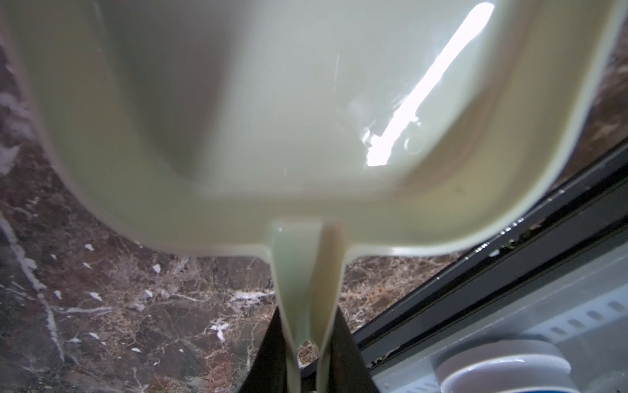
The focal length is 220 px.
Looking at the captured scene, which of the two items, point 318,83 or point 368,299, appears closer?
point 318,83

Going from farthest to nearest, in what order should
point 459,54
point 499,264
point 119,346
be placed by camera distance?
point 119,346 > point 499,264 > point 459,54

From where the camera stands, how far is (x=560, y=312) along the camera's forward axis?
5.48 inches

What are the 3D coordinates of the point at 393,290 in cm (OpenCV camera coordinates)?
(5.3, 5.7, 13.4)

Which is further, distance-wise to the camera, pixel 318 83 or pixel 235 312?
pixel 235 312

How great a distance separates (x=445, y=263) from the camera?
121 mm

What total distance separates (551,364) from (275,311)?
191 millimetres

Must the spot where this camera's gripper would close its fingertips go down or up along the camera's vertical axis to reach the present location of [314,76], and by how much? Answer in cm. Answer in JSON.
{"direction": "up", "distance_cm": 8.3}

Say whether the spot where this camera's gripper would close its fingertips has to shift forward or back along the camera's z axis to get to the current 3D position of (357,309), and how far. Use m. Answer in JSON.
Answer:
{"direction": "forward", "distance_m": 0.051}

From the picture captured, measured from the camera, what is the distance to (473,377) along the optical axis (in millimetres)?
153

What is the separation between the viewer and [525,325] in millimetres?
148

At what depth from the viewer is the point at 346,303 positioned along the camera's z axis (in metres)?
0.141

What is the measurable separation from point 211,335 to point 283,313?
0.132 metres

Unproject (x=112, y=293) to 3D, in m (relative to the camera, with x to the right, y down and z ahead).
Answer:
(-0.122, 0.061, 0.138)

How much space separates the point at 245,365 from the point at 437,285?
6.68 inches

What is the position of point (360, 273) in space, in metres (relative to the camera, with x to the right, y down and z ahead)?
(0.030, 0.044, 0.125)

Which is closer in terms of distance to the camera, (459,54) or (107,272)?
(459,54)

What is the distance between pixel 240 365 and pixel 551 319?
0.232 meters

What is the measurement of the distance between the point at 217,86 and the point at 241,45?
14 mm

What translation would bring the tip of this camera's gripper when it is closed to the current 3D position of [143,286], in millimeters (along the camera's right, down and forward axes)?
(-99, 3, 39)

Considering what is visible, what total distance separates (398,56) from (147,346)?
24.2 cm

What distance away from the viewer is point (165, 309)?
147 mm

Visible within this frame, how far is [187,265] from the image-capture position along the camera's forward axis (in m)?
0.123

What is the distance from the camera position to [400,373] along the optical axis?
0.621 feet

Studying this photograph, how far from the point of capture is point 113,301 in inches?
5.60

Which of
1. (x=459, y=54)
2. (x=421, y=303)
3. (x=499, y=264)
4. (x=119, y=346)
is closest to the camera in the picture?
(x=459, y=54)

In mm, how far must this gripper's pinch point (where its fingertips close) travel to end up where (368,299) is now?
62
